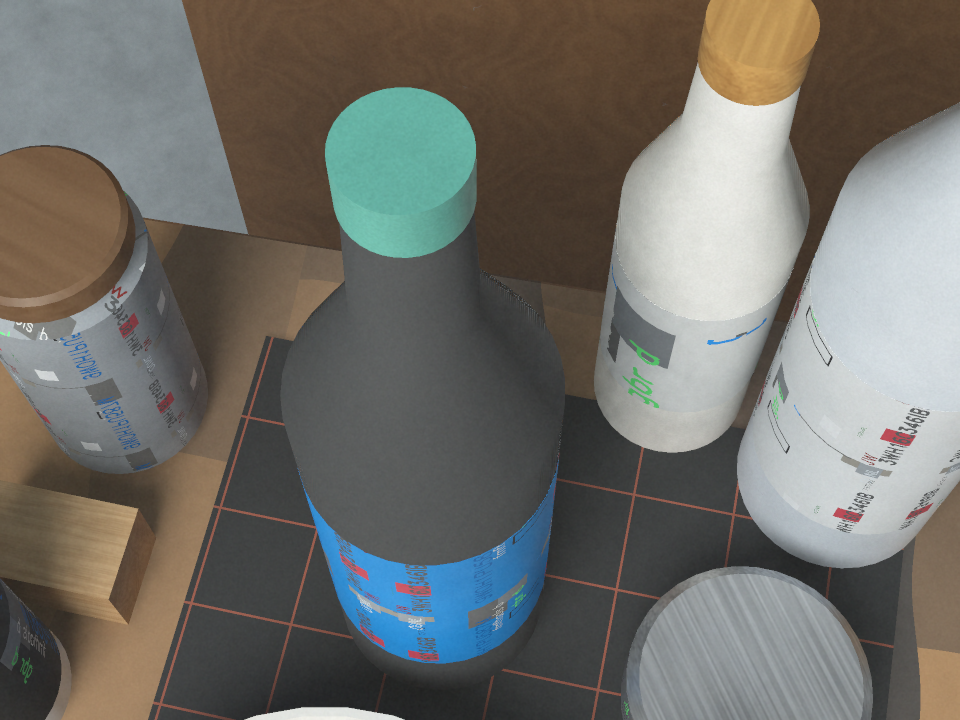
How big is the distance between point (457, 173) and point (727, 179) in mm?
163

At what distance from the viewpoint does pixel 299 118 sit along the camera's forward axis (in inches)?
45.12

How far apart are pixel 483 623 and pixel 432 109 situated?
0.227 metres

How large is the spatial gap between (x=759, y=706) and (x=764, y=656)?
0.018m

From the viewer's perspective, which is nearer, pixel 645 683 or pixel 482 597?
pixel 482 597

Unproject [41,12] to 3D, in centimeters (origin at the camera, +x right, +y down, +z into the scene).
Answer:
(-48.6, -38.5, 169.0)

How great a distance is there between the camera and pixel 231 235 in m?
0.642

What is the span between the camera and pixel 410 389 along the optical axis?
359 mm

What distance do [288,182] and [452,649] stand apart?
0.780 meters

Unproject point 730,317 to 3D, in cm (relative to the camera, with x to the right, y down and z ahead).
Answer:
(8.1, -1.4, 49.3)

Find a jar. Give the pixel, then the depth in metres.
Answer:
(92, 315), 0.484 metres

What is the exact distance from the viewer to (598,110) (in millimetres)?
1066

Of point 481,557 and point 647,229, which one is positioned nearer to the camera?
point 481,557

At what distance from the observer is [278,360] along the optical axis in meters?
0.615

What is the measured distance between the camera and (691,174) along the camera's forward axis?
1.470ft

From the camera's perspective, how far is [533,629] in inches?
22.12

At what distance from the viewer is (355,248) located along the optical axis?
31.8cm

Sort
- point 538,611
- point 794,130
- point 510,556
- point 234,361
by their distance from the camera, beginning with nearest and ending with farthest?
1. point 510,556
2. point 538,611
3. point 234,361
4. point 794,130
